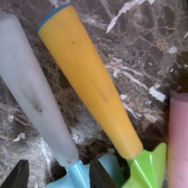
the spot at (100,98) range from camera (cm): 8.6
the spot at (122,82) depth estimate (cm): 12.0
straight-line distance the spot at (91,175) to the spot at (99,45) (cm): 8.6
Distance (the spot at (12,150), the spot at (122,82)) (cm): 10.6
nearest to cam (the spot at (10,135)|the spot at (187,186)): spot at (10,135)
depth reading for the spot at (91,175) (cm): 9.5
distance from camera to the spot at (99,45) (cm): 10.5
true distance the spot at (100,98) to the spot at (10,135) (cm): 7.8
